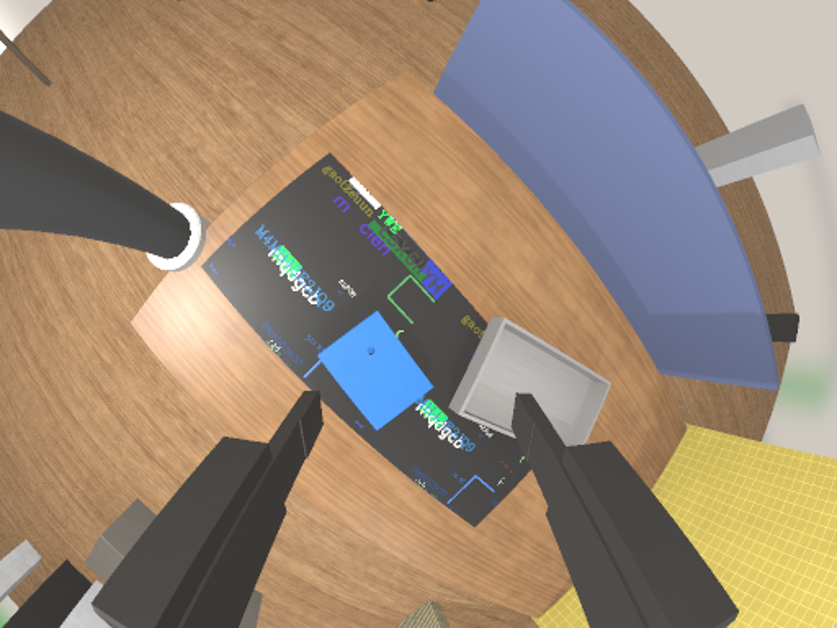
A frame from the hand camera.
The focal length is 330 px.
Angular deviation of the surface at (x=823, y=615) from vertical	0 deg
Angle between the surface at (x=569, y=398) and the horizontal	0 deg
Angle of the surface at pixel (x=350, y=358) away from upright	90 deg
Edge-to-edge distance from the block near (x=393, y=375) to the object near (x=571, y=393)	4 cm
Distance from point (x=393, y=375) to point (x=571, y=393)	29 cm
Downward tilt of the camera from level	76 deg
